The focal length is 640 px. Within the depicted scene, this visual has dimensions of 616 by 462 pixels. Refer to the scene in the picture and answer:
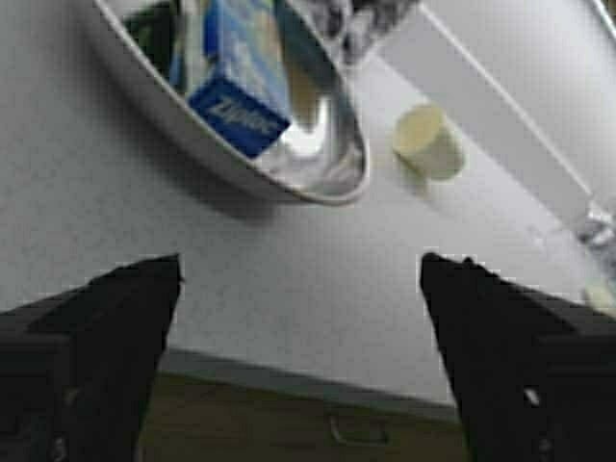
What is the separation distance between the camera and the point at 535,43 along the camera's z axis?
3.297 ft

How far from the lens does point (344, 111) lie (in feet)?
1.947

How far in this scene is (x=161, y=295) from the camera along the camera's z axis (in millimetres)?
131

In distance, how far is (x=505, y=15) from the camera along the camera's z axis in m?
0.943
